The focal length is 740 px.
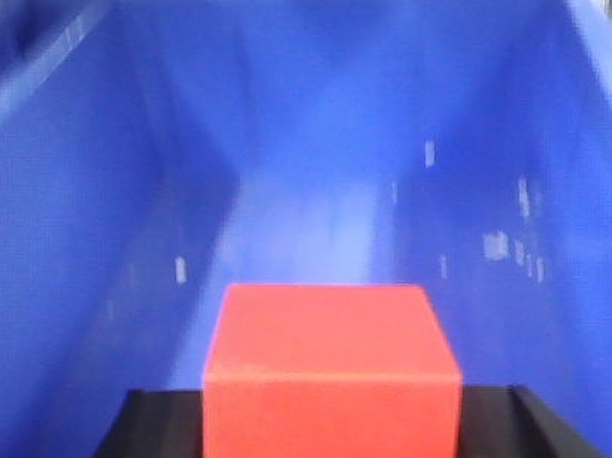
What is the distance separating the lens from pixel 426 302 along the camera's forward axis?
123mm

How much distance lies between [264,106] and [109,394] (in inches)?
10.36

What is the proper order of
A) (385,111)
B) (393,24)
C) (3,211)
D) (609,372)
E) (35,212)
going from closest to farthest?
1. (609,372)
2. (3,211)
3. (35,212)
4. (393,24)
5. (385,111)

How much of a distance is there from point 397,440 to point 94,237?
1.466 feet

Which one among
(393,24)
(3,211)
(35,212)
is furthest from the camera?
(393,24)

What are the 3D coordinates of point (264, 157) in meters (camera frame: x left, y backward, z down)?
(0.035, -0.633, -0.061)

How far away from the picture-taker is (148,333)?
50.6 centimetres

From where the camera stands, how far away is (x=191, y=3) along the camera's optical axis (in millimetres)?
565

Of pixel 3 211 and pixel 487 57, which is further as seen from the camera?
pixel 487 57

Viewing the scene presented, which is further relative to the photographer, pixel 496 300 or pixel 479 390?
pixel 496 300

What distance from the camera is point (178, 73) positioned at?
1.966ft

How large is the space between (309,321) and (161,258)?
469mm

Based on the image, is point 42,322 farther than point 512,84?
No

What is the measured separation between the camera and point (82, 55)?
0.513 m

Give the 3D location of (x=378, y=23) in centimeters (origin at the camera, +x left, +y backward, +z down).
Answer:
(-5.4, -55.6, -15.4)

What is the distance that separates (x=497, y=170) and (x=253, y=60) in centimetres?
21.9

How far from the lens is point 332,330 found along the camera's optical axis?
11.1 cm

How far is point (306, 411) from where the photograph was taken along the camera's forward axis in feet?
0.327

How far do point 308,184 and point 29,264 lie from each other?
0.860 ft

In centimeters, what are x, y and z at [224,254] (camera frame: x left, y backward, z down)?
(6.2, -56.7, 2.0)

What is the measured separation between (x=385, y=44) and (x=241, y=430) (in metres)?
0.498

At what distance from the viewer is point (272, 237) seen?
1.898 ft

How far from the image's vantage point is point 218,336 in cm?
10.9
